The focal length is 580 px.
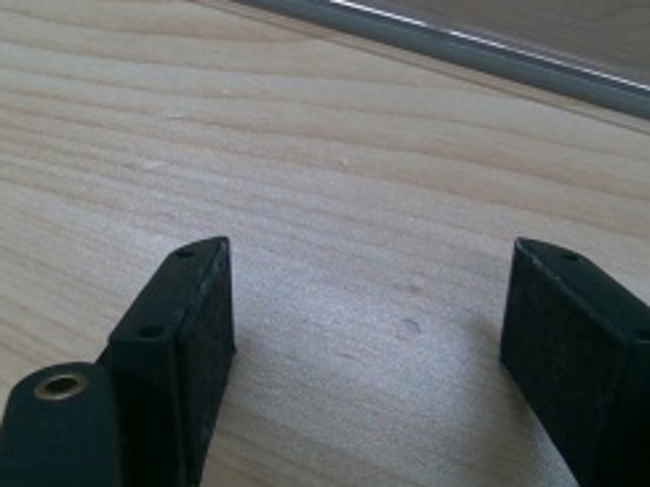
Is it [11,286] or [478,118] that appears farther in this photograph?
[478,118]

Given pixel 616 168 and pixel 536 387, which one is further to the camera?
pixel 616 168

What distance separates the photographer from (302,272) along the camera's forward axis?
0.116 m

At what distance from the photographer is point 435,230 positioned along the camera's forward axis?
0.121 meters

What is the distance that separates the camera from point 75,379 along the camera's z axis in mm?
65

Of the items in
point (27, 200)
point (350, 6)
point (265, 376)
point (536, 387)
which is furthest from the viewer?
point (350, 6)

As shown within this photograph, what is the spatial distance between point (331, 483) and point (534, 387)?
1.44 inches

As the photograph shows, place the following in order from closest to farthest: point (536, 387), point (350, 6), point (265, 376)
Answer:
point (536, 387) → point (265, 376) → point (350, 6)

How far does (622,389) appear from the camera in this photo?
67 millimetres

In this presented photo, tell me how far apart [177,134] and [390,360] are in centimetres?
7.2

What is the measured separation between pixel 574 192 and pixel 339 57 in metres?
0.066

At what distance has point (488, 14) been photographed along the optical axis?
155 millimetres

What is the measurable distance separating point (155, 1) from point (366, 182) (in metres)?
0.083

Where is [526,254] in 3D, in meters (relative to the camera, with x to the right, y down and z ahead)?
(0.030, 0.002, 0.088)

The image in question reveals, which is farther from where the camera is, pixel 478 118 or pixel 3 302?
pixel 478 118

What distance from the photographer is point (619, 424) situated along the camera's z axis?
0.068 metres

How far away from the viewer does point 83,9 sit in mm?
159

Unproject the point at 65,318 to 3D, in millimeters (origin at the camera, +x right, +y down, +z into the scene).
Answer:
(-50, 14, 111)

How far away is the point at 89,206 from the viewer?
124 millimetres

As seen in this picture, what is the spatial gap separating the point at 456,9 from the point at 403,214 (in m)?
0.068

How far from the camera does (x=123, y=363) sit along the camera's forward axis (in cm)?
6.6

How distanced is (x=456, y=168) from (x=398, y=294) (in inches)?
1.36

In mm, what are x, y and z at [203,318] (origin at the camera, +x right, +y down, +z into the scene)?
(-16, 10, 77)
